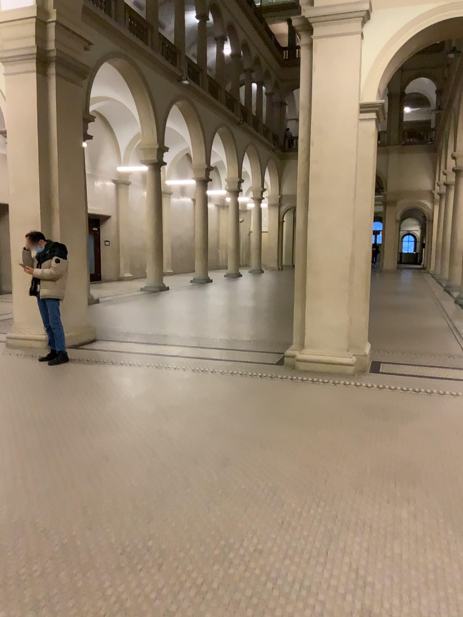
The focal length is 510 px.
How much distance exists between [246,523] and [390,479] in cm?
112

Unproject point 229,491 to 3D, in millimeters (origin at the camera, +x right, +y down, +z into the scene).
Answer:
(-9, 1191, 3211)

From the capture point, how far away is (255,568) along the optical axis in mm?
2455

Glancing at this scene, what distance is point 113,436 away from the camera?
13.4 feet

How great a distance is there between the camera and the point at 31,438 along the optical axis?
4.01 metres

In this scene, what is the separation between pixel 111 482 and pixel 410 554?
1833 millimetres

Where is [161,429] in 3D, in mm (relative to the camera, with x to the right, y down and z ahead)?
(-575, 1062, 4273)

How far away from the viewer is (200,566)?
97.2 inches

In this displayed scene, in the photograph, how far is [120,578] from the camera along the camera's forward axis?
2369 mm

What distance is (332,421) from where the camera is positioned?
14.7 feet

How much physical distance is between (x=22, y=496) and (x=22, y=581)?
2.69 ft

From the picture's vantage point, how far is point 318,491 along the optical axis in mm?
3215

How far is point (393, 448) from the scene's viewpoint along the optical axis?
3910 millimetres

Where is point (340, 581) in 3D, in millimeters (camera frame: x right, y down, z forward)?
(507, 1293, 2371)

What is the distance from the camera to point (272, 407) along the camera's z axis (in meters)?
4.88
